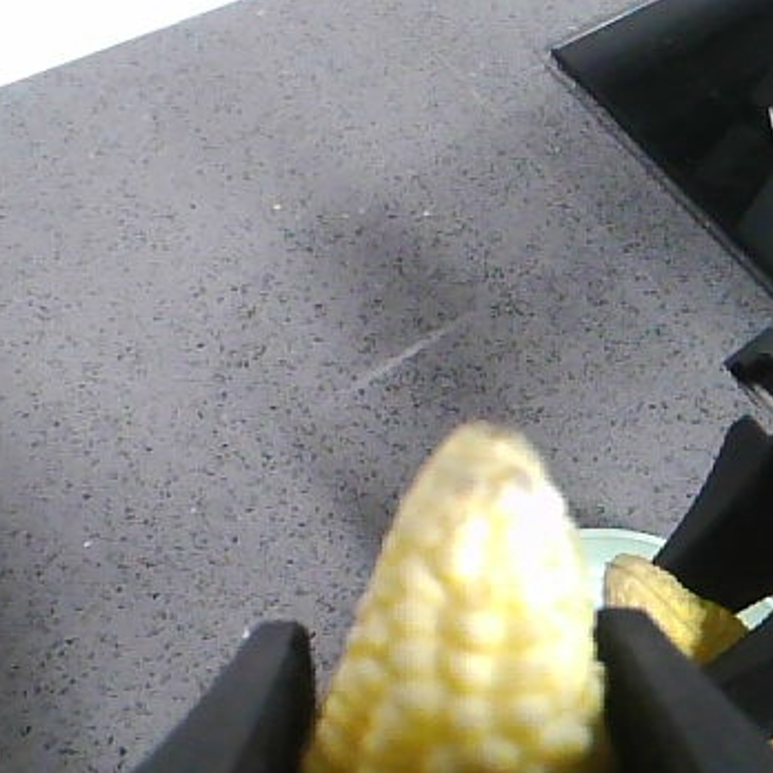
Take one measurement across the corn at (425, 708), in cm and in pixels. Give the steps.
Physical span ≈ 2.4 cm
Edges: (323, 708), (600, 708)
Span in the image = 600 − 323 = 277 px
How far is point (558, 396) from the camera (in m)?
0.501
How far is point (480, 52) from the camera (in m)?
0.603
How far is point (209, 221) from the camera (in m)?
0.496
